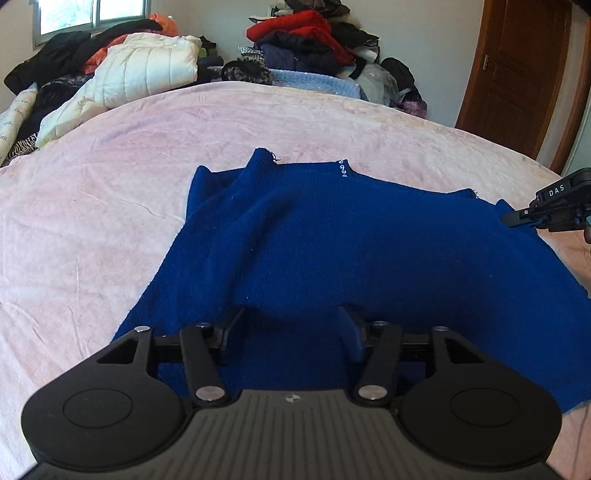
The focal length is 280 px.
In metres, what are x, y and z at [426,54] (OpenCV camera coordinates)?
(1.056, -1.500, 1.592)

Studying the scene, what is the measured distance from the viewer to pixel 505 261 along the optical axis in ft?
0.63

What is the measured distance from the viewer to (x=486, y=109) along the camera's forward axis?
1.66 meters

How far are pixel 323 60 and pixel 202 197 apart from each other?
1.57 metres

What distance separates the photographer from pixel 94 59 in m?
0.52

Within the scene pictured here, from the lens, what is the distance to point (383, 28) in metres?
1.56

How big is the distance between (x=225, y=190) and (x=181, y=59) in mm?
543

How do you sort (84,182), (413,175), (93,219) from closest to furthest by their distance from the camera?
1. (93,219)
2. (84,182)
3. (413,175)

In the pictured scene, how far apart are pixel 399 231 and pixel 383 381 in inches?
6.53

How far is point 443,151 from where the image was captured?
435 millimetres

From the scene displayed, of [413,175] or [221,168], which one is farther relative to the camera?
[413,175]

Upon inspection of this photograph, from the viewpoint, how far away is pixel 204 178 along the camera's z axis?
0.23 meters

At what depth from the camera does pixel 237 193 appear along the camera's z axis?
223 millimetres

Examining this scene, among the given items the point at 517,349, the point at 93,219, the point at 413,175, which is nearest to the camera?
the point at 517,349

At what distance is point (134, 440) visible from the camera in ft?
0.13

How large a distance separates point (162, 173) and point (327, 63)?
152.7 centimetres

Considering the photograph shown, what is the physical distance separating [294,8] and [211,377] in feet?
6.64

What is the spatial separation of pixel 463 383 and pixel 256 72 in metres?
0.80

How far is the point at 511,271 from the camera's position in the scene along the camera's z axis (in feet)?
0.60

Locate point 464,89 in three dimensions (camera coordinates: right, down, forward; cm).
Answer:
(141.4, -127.5, 166.9)

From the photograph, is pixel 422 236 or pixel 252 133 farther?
pixel 252 133

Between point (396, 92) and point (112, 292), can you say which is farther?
point (396, 92)

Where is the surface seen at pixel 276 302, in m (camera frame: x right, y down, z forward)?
(-0.009, 0.032, 0.153)
